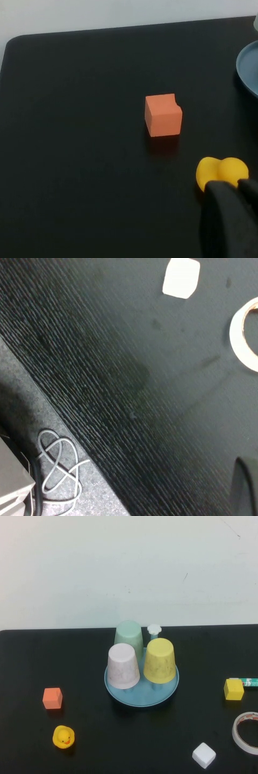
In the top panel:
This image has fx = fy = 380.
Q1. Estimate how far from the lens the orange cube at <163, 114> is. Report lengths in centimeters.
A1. Roughly 46.8cm.

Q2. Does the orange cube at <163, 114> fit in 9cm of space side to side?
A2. Yes.

